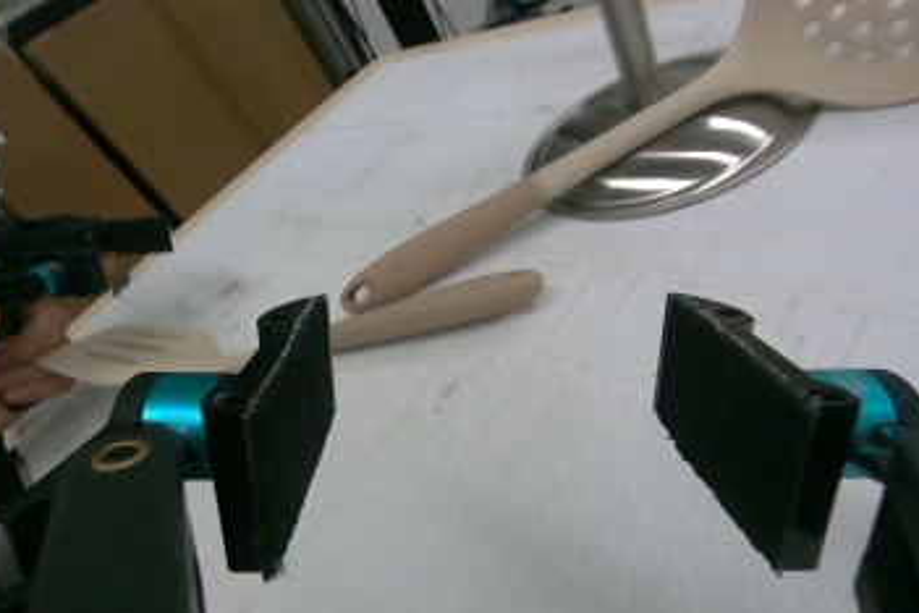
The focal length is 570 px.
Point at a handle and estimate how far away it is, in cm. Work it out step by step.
Location: (459, 237)
Opposite edges: (343, 306), (720, 79)
Size in pixels = sqrt((720 - 343)^2 + (306 - 79)^2) = 440 px
Real size: about 21.0 cm
Depth = focal length * real size / size in pixels = 570 * 21.0 / 440 = 27.2 cm
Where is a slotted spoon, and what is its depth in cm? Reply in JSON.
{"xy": [846, 53], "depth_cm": 23.9}
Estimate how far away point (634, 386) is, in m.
0.196
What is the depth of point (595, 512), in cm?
17.2
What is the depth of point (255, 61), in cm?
191.0
